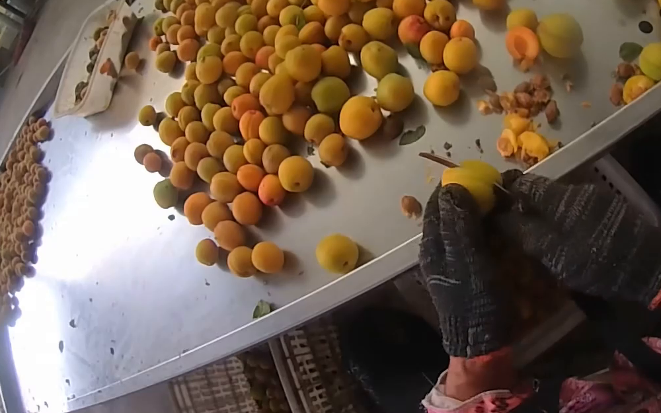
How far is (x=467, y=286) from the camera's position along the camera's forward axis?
0.814 ft

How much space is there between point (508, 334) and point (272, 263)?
36.9 centimetres

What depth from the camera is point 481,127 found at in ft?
1.465

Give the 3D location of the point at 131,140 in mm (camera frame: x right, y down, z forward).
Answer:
(-427, -121, 779)

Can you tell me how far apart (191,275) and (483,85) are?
500 millimetres

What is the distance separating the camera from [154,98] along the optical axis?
75.6 cm

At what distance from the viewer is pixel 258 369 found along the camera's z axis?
0.932m

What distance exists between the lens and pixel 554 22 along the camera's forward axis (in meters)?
0.359

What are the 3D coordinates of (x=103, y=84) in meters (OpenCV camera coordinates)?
(-0.546, -0.256, 0.816)

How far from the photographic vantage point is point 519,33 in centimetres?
39.0

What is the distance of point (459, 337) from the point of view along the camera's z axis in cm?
25.7

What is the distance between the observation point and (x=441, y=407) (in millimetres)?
275

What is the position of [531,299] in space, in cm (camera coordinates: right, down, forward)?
(30.5, 15.5, 57.0)

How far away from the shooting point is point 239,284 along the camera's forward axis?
1.815 ft
